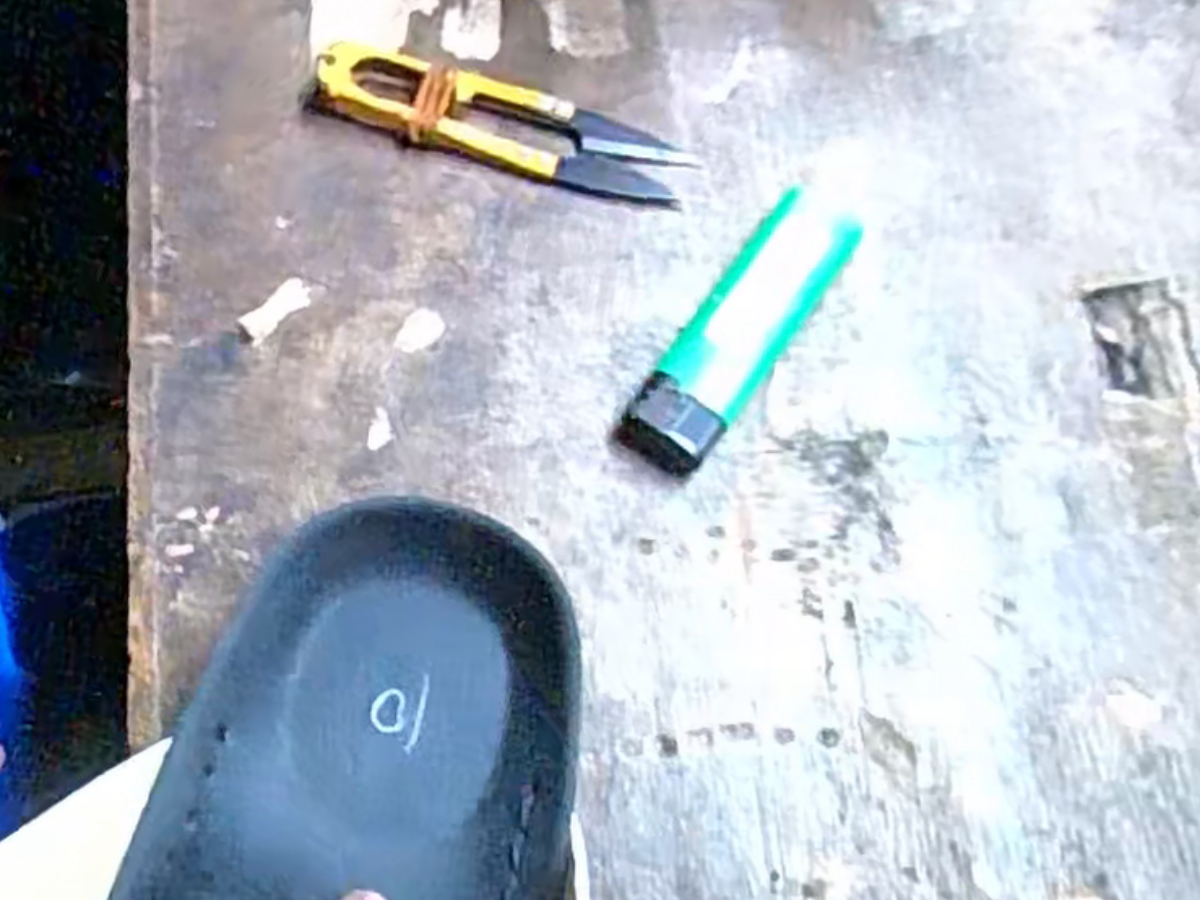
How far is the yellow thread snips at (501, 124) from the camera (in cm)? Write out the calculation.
Opposite edges: (314, 62), (687, 170)
Real size ~ 10.4 cm
Size in pixels = sqrt((687 - 314)**2 + (170 - 62)**2) = 388 px
Focal length ~ 1050 px
Distance = focal length * real size / size in pixels = 1050 * 10.4 / 388 = 28.1 cm
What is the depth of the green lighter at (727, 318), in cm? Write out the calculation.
Opposite edges: (831, 209), (646, 459)
Real size ~ 7.8 cm
Size in pixels = sqrt((831 - 646)**2 + (459 - 209)**2) = 311 px
Distance = focal length * real size / size in pixels = 1050 * 7.8 / 311 = 26.3 cm
